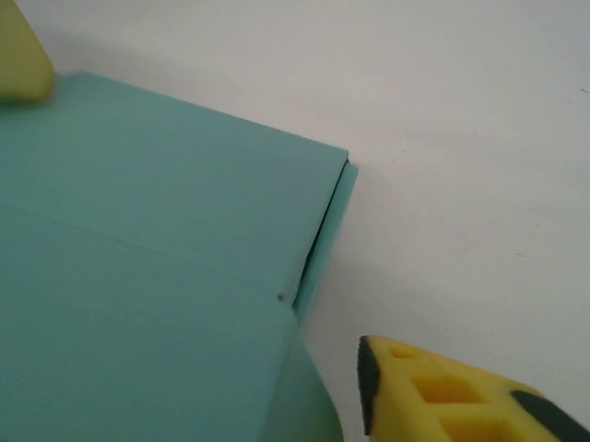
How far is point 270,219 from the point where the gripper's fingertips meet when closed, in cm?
8.4

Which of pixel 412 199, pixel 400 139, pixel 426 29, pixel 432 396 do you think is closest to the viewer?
pixel 432 396

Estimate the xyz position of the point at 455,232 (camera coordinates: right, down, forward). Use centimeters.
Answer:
(8.6, 0.6, 19.3)

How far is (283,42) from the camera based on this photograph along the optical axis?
26.7 centimetres

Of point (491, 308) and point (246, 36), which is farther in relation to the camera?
point (246, 36)

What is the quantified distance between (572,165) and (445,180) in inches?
3.49

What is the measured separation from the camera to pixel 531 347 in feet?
0.540

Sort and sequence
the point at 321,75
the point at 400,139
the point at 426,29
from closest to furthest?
the point at 400,139
the point at 321,75
the point at 426,29

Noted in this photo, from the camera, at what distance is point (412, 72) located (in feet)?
0.855

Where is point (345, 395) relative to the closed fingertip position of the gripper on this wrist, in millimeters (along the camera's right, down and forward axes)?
(19, 37, 55)

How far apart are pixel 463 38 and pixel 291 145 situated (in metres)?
0.190

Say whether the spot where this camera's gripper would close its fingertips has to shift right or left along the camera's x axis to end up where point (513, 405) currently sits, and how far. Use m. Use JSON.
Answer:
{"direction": "right", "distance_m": 0.035}

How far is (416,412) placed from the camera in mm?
58

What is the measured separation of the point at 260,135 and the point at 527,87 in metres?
0.205

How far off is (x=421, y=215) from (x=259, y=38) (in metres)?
0.179

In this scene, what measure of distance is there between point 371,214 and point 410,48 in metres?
0.159

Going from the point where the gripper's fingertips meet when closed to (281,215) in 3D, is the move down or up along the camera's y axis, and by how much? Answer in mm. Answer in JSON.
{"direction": "up", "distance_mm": 38}

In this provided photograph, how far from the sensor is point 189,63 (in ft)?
0.812

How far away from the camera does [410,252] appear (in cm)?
18.5

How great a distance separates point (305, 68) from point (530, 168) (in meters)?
0.161

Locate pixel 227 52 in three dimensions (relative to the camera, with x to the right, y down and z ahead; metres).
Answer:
(-0.050, -0.121, 0.257)

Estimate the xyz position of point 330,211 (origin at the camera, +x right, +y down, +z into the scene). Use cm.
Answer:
(1.8, -0.5, 19.1)

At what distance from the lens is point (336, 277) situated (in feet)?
0.576

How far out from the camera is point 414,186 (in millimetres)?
207

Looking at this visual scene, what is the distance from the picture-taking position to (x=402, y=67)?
26.2cm

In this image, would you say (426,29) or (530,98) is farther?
(426,29)

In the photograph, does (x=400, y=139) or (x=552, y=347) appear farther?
(x=400, y=139)
